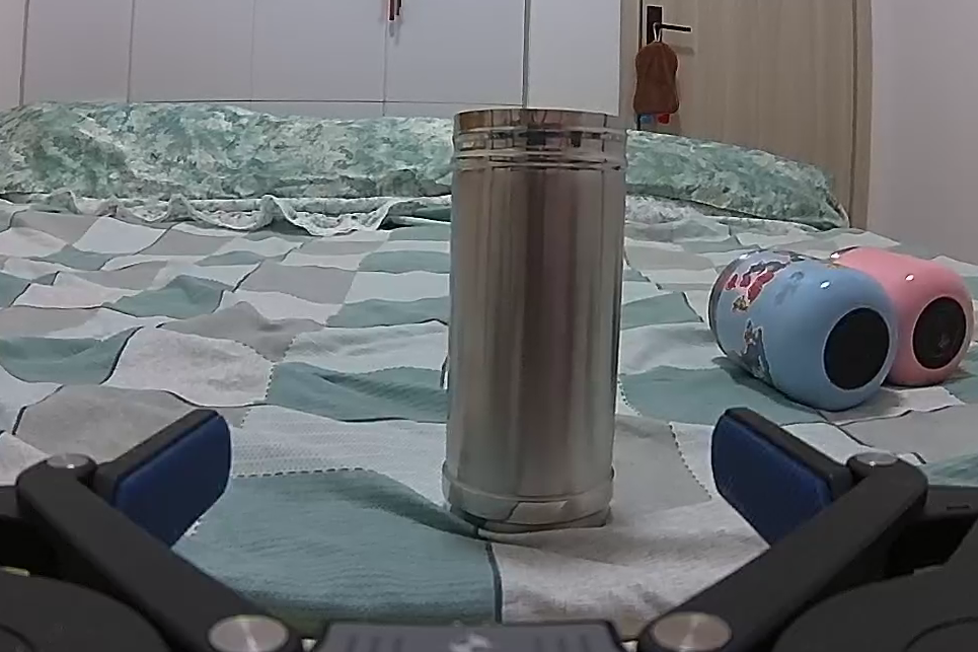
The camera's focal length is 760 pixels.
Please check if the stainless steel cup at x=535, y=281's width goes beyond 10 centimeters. no
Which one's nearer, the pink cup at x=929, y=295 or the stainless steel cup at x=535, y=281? the stainless steel cup
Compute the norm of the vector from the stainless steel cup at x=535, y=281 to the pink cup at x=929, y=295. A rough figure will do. around 30 centimeters
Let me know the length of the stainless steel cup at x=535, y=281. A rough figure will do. around 15 centimeters
